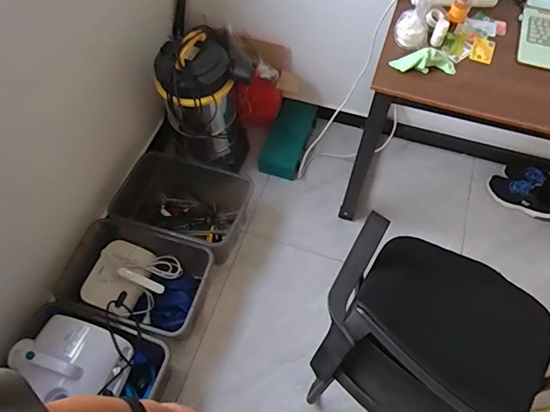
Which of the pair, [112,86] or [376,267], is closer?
[376,267]

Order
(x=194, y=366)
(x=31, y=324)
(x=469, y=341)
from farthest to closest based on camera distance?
1. (x=194, y=366)
2. (x=31, y=324)
3. (x=469, y=341)

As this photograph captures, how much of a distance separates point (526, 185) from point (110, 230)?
152.8cm

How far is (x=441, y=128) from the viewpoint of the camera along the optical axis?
174.2cm

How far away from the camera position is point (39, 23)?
116.2 centimetres

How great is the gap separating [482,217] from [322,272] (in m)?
0.662

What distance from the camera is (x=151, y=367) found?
123.9 cm

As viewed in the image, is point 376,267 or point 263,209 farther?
point 263,209

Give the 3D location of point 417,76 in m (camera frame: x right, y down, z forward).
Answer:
(0.364, -0.330, 1.120)

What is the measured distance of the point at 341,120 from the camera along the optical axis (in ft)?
5.522

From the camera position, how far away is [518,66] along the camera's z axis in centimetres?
112.4

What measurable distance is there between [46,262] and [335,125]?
125.5 centimetres

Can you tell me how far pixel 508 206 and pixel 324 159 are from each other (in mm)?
733

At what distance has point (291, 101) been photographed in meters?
1.856

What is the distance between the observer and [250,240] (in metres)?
1.639

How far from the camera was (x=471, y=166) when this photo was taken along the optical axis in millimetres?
1767

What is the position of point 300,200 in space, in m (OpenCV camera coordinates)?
(0.102, -0.021, 1.734)

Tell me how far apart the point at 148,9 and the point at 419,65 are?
932 mm

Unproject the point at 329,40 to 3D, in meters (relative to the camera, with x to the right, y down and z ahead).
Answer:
(0.222, -0.671, 1.780)

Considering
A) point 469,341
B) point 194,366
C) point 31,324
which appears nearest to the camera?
point 469,341

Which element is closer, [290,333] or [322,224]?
[290,333]

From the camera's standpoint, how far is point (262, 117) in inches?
74.14

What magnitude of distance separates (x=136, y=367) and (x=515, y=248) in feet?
4.374
